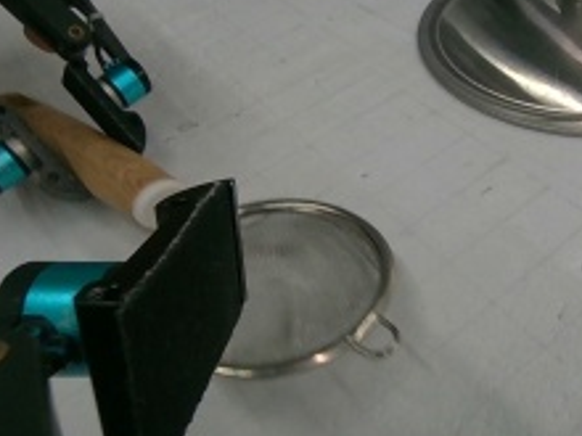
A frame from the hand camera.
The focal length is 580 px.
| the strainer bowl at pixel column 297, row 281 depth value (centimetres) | 18 |
